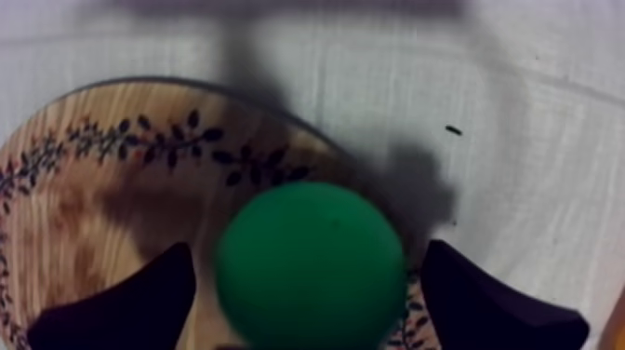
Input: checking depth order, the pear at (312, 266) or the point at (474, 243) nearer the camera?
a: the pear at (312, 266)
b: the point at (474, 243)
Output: a
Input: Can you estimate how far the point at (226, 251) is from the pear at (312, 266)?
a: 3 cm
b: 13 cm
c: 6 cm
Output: a
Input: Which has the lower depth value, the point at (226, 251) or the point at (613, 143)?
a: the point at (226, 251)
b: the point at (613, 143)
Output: a
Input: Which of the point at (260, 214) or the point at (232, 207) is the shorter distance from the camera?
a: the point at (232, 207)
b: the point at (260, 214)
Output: b
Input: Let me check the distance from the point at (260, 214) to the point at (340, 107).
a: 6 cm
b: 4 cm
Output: a
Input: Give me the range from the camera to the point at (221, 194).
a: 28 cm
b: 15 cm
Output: b
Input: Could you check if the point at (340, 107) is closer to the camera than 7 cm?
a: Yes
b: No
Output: b
